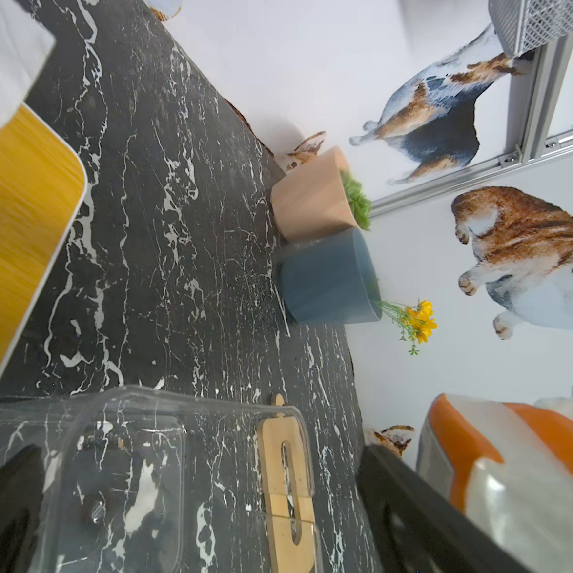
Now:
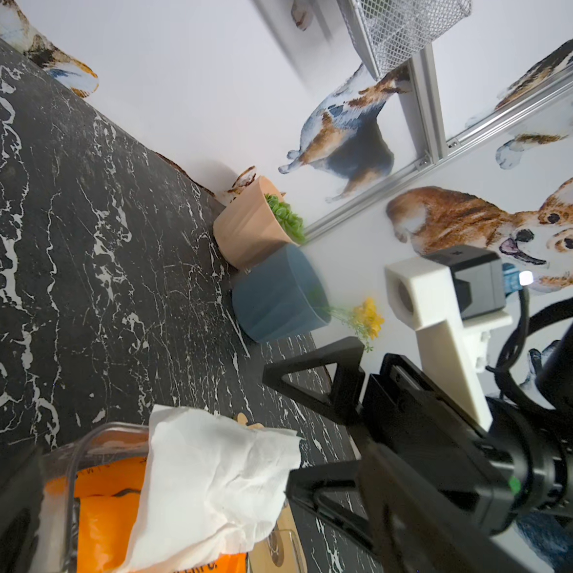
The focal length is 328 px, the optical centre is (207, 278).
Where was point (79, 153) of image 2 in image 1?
[155, 89]
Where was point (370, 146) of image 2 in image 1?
[457, 130]
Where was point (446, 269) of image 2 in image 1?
moved
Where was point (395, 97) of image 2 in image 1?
[506, 79]
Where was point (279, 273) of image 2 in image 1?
[341, 259]
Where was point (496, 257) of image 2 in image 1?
moved
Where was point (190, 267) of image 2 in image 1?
[247, 234]
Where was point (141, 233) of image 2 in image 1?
[206, 190]
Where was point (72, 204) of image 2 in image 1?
[147, 149]
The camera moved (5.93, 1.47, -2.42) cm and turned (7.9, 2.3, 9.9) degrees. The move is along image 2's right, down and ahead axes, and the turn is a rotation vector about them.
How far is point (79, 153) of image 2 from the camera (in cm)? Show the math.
Match in image 1: (155, 89)
Lens distortion: small, but non-square pixels can throw off triangulation
Estimated depth: about 41.1 cm
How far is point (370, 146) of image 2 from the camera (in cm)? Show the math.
Match in image 1: (457, 130)
Lens distortion: small, but non-square pixels can throw off triangulation
Estimated depth: about 72.2 cm
